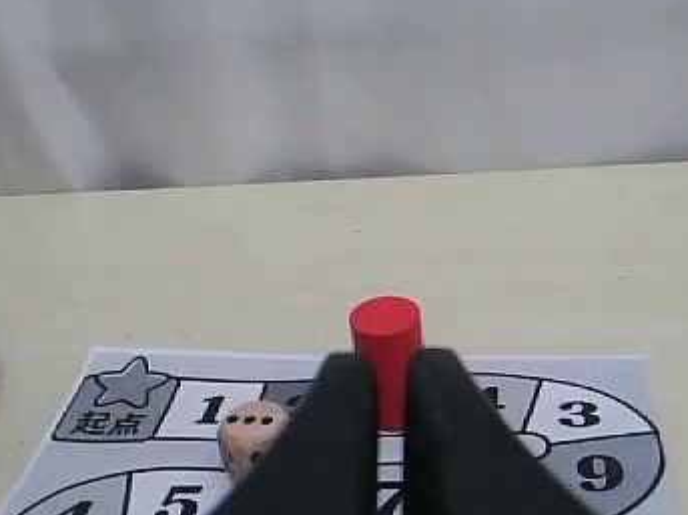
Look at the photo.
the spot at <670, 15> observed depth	65 centimetres
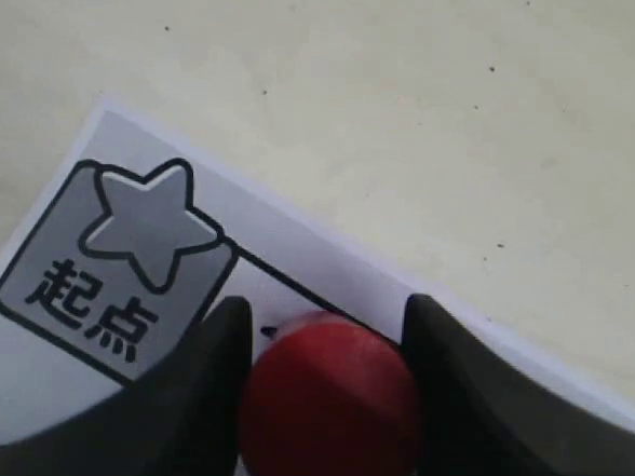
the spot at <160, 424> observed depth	7 centimetres
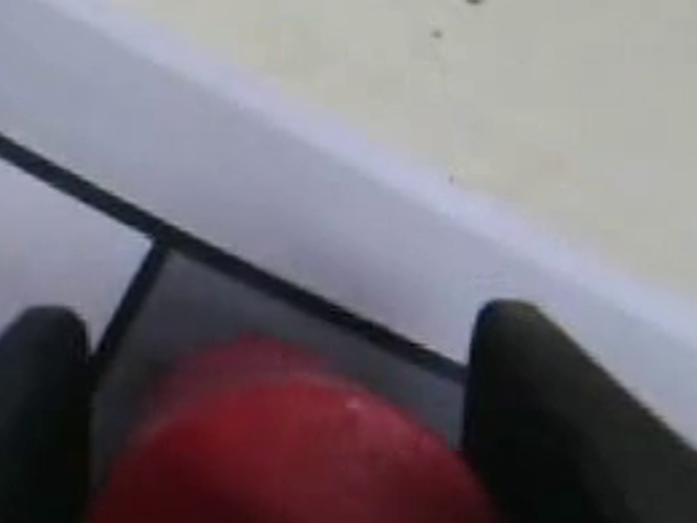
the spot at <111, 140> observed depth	15 centimetres
